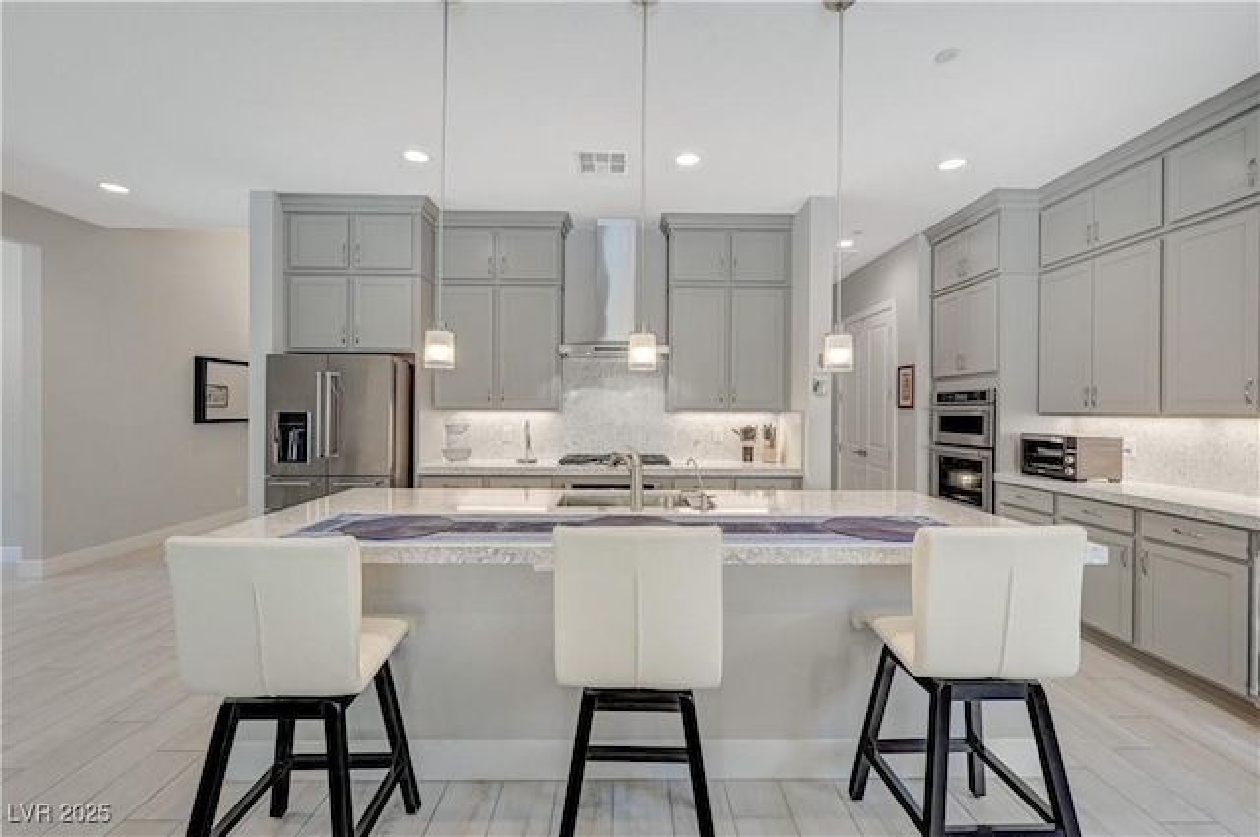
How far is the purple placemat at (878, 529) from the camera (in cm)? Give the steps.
Edges: (822, 524), (920, 527)
Actual span ≈ 34.7 cm
Span in pixels = √((920 - 822)² + (527 - 524)²) = 98 px
Focal length ≈ 600 px
Distance = focal length · actual span / span in pixels = 600 · 34.7 / 98 = 212.4 cm
